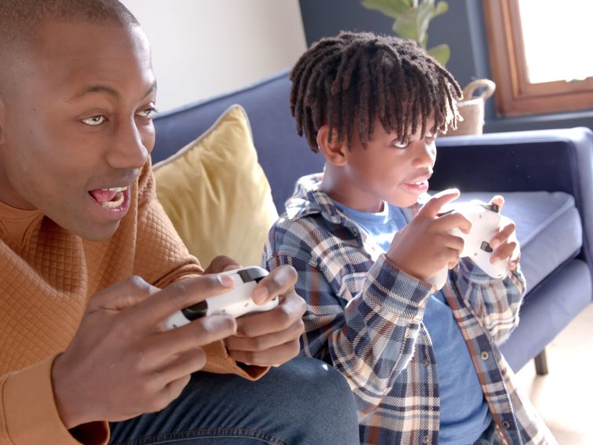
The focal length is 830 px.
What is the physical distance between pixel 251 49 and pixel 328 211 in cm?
177

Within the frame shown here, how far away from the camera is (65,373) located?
83 cm

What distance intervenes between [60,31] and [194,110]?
0.94 meters

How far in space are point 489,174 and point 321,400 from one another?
4.46ft

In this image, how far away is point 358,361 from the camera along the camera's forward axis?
128 centimetres

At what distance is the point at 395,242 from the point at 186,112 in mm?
808

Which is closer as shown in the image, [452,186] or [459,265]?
[459,265]

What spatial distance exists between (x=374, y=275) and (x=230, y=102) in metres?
0.89

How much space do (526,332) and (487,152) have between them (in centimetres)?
57

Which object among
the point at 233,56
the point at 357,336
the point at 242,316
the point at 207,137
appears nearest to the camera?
the point at 242,316

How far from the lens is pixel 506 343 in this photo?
1.82m

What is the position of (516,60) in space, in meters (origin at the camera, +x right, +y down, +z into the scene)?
(0.83, -0.61, 3.17)

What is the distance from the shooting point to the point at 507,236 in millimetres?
1400

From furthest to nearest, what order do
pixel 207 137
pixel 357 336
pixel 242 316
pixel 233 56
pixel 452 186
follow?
1. pixel 233 56
2. pixel 452 186
3. pixel 207 137
4. pixel 357 336
5. pixel 242 316

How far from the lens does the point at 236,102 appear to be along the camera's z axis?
6.79 ft

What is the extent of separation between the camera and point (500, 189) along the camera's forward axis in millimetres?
2300

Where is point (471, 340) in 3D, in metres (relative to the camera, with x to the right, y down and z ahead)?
(0.31, 0.21, 1.47)

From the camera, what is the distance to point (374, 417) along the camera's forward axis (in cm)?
140

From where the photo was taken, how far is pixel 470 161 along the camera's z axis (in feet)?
7.55

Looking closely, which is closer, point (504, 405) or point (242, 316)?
point (242, 316)

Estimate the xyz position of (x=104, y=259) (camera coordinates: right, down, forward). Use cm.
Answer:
(-30, 6, 127)

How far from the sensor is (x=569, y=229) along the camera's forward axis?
2.11 meters

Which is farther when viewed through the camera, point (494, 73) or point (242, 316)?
point (494, 73)
